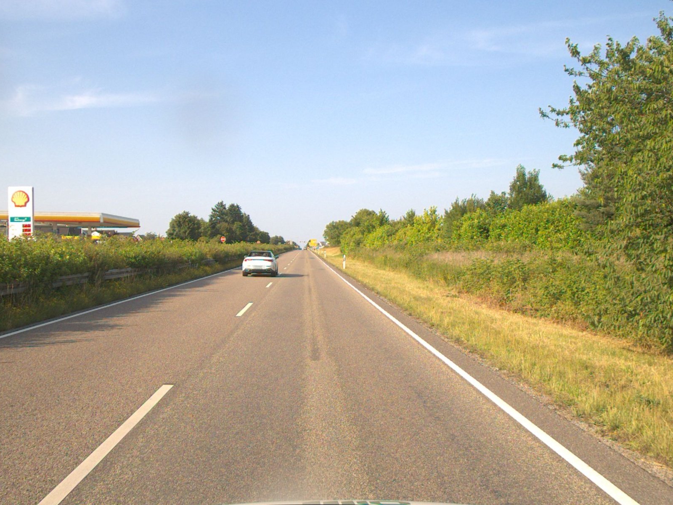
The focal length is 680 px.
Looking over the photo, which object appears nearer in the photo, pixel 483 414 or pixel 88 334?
pixel 483 414

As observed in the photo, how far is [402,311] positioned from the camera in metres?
18.1

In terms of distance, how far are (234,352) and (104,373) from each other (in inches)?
92.0

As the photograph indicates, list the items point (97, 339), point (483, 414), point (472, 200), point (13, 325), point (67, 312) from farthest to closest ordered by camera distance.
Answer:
point (472, 200)
point (67, 312)
point (13, 325)
point (97, 339)
point (483, 414)

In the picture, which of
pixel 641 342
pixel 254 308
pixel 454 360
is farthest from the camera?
pixel 254 308

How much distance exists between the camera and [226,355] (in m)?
9.84

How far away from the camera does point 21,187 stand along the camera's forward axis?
192 feet

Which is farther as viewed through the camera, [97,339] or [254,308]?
[254,308]

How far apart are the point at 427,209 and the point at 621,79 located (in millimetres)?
69979

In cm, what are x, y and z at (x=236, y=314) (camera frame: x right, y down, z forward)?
(-239, 141, 1625)

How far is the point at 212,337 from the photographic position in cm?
1190

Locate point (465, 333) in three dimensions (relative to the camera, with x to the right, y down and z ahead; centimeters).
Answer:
(234, 140, 1235)

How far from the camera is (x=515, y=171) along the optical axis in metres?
61.1

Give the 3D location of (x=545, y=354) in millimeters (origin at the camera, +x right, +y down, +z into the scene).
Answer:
(3221, 1491, 10566)

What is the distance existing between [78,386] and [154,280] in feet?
59.4

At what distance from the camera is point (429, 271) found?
38.4 metres

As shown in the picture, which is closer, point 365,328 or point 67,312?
point 365,328

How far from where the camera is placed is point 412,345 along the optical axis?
36.4ft

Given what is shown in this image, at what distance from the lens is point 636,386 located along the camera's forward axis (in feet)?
27.2

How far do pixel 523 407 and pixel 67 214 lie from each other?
260 ft

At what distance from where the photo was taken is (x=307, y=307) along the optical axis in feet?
60.4

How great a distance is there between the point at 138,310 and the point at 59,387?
9.53 m

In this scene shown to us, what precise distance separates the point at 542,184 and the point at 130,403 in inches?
2258
